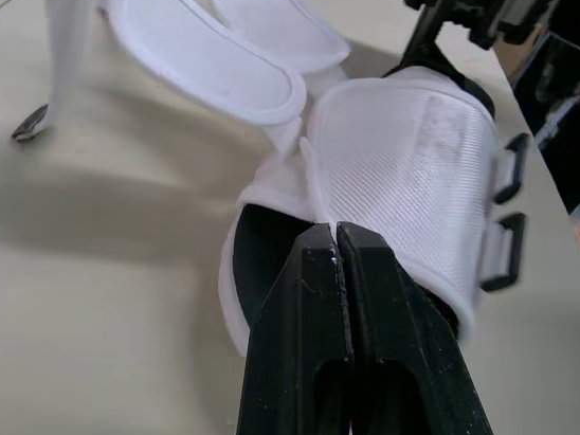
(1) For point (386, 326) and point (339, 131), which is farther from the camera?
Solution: It's point (339, 131).
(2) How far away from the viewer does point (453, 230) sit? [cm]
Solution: It's roughly 14.4 centimeters from the lens.
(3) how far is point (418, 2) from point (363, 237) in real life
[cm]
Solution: Estimated: 15.1 centimeters.
